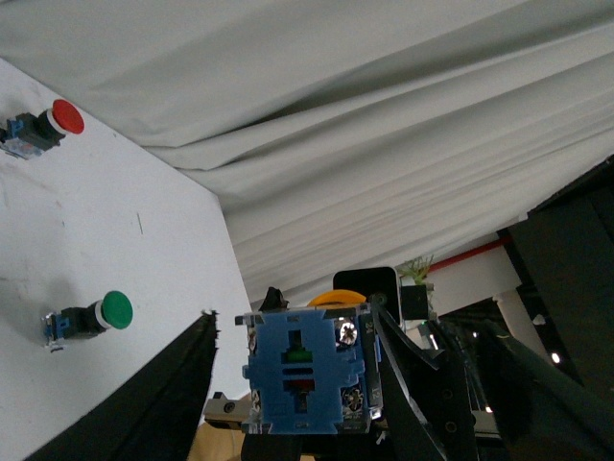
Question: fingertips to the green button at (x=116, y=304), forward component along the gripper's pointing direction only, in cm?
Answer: around 20.7 cm

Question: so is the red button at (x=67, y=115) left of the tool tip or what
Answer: yes

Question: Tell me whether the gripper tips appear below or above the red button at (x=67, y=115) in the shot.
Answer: below

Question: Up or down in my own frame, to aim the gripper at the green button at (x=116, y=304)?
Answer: down

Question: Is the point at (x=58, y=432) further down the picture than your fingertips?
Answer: yes

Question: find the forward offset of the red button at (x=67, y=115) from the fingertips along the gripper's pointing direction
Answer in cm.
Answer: around 33.4 cm

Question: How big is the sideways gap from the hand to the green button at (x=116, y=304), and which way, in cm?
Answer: left: 19.2 cm

